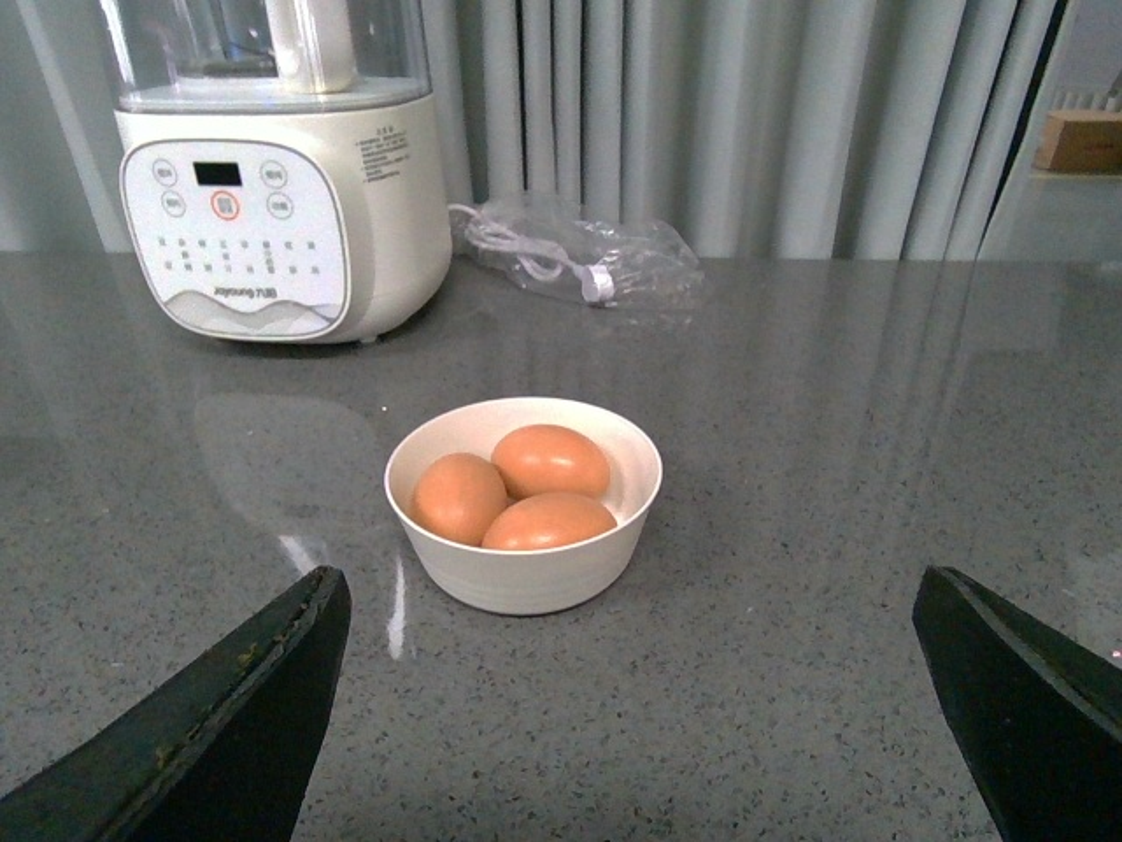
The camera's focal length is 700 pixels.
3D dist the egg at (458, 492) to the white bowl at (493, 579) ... 4.7 cm
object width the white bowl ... 11.4 cm
